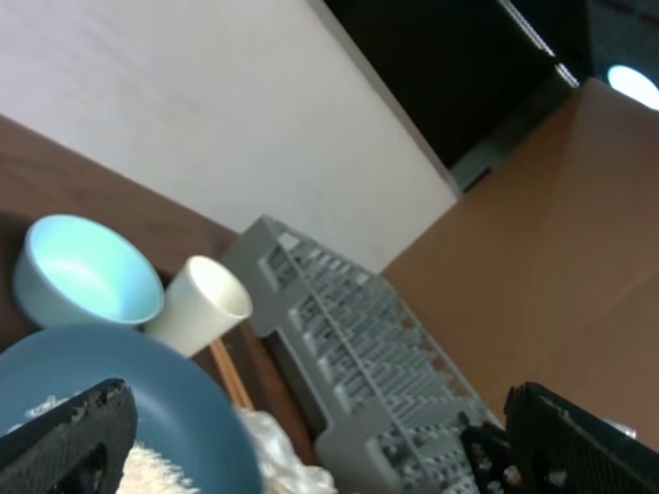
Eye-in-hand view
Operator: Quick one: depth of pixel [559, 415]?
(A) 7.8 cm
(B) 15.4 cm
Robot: A
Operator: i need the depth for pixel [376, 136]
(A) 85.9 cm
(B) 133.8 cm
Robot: A
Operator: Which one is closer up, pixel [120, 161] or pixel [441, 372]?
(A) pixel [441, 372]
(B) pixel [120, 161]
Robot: B
